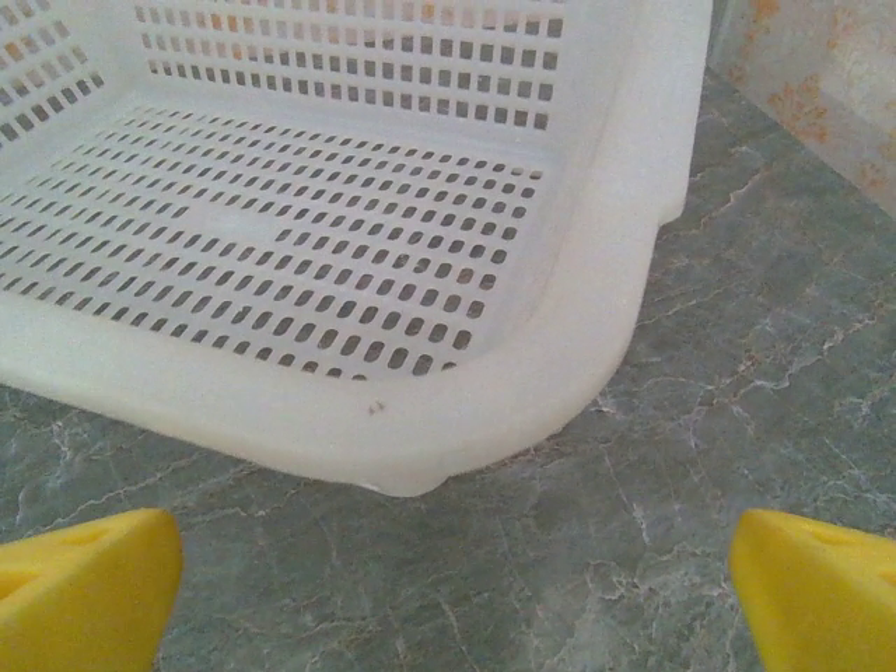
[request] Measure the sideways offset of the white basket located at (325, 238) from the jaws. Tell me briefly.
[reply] About 5.7 centimetres left.
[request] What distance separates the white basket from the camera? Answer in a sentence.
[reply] The camera is 24.3 centimetres from the white basket.
